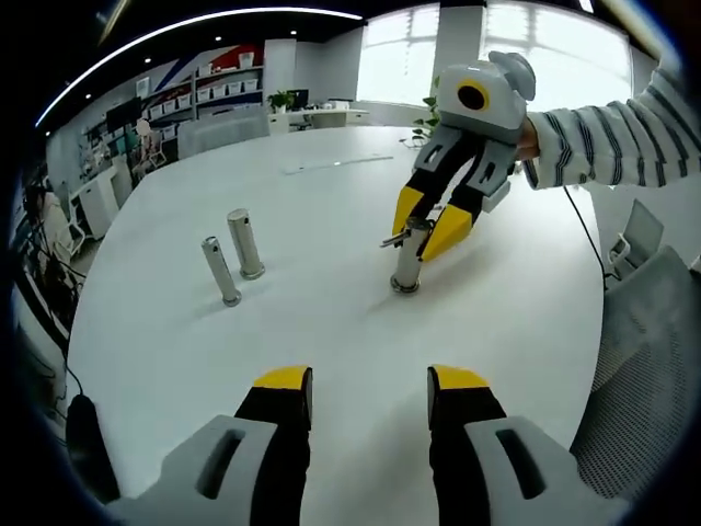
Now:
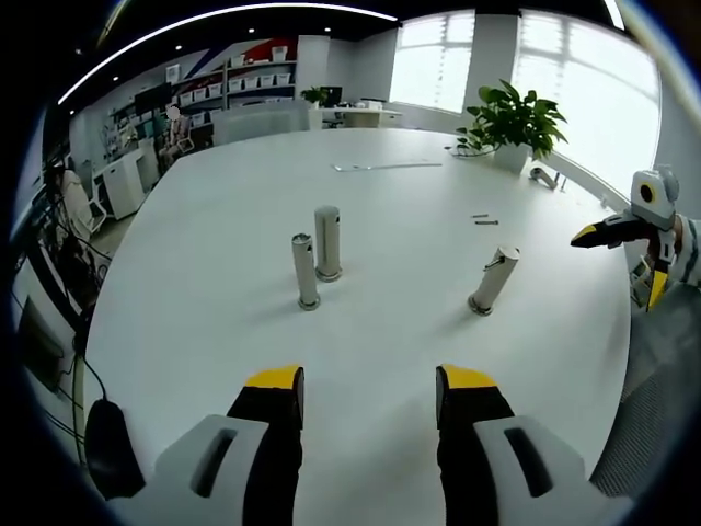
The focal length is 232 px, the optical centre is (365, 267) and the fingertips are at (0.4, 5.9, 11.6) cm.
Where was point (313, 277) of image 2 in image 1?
[229, 276]
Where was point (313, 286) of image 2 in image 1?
[231, 284]
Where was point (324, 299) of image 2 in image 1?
[246, 295]
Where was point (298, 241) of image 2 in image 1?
[208, 243]
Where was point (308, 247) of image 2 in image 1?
[214, 248]
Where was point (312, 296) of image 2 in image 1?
[232, 293]
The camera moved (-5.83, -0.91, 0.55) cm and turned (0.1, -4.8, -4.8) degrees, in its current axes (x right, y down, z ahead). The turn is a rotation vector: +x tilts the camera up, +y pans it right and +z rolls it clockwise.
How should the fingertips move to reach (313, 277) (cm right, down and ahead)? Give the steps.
Same point in image 1: (229, 276)
Lens distortion: too large to triangulate
Estimated depth ≈ 16.6 cm
Right of the camera = (x - centre x) * depth / focal length = (313 - 365) * 16.6 / 232 = -3.7 cm
Down from the camera = (y - centre y) * depth / focal length = (277 - 267) * 16.6 / 232 = 0.7 cm
From the fingertips = (right, down, depth) - fingertips = (-3.7, 0.7, 16.6) - (0.4, 5.9, 11.6) = (-4.1, -5.2, 5.0) cm
Between the fingers? no
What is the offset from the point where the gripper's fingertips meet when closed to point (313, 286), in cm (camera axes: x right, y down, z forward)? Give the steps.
Same point in image 1: (231, 284)
Lens distortion: too large to triangulate
Estimated depth ≈ 17.1 cm
Right of the camera = (x - centre x) * depth / focal length = (313 - 365) * 17.1 / 232 = -3.8 cm
Down from the camera = (y - centre y) * depth / focal length = (286 - 267) * 17.1 / 232 = 1.4 cm
From the fingertips = (right, down, depth) - fingertips = (-3.8, 1.4, 17.1) - (0.4, 5.9, 11.6) = (-4.2, -4.5, 5.5) cm
Between the fingers? no
